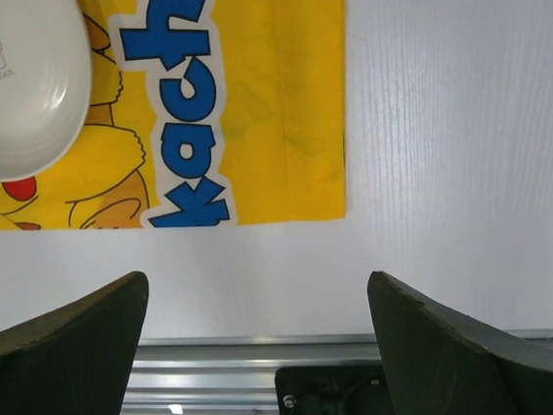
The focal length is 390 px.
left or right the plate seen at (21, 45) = left
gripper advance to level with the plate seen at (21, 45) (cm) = 20.9
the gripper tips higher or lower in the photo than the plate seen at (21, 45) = lower
